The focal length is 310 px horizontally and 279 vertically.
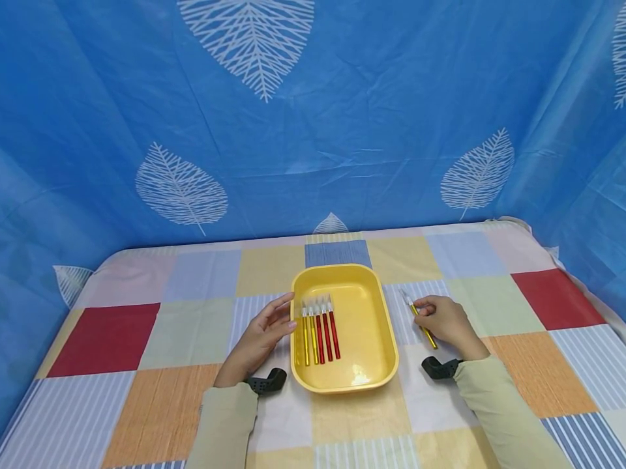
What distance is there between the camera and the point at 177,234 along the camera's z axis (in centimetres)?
73.4

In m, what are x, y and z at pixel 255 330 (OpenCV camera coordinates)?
(-0.094, 0.176, 0.511)

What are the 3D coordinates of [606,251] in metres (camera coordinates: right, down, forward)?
(0.532, 0.035, 0.513)

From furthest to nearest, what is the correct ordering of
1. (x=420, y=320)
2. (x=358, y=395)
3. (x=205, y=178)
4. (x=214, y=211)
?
(x=214, y=211) > (x=205, y=178) > (x=420, y=320) > (x=358, y=395)

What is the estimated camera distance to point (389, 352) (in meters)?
0.51

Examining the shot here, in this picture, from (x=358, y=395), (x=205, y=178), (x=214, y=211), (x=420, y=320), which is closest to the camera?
(x=358, y=395)

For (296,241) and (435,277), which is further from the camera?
(296,241)

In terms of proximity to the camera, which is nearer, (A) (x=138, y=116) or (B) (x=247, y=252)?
(A) (x=138, y=116)

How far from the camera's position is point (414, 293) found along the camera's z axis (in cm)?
60.0

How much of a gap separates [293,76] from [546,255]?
2.136ft

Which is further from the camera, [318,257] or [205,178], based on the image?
[318,257]

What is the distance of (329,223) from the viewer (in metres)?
0.74

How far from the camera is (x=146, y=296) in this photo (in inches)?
25.12

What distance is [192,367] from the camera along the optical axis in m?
0.53

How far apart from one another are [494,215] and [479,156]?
0.746ft

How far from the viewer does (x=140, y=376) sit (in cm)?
52.7

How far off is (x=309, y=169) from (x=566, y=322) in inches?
22.91

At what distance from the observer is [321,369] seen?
1.661 ft

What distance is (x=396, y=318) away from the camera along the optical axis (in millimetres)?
568

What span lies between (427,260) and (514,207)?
29.3 cm

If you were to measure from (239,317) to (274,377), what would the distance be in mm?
154

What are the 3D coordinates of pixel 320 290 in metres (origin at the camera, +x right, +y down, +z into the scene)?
(0.016, 0.123, 0.600)

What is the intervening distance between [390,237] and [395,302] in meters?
0.20
